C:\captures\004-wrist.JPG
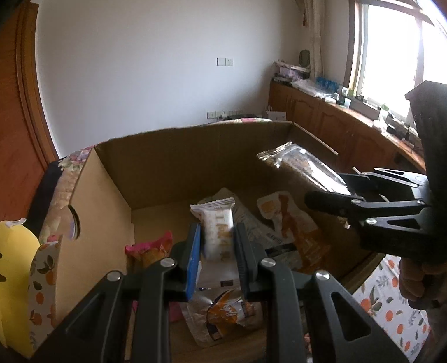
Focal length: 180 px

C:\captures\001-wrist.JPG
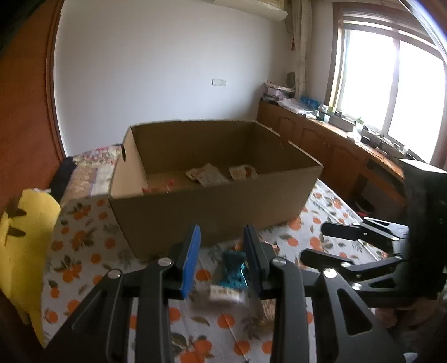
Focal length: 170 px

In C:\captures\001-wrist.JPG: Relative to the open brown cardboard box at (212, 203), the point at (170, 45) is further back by 108.4 centimetres.
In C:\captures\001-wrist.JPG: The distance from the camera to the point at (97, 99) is 128.0 centimetres.
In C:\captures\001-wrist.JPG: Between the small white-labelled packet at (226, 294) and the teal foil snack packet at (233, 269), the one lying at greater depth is the teal foil snack packet.
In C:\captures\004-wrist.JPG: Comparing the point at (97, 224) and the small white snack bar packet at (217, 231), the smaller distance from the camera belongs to the small white snack bar packet at (217, 231).
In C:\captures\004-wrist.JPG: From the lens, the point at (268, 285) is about 6.7 centimetres away.
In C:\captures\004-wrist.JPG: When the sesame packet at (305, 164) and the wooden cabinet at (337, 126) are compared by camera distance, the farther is the wooden cabinet.
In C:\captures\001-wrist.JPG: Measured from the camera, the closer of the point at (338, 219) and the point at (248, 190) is the point at (248, 190).
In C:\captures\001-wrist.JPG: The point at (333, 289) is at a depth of 5.3 centimetres.
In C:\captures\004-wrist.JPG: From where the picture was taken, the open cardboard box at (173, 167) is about 24.4 centimetres away.
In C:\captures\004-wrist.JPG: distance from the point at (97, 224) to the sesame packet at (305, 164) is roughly 20.9 centimetres
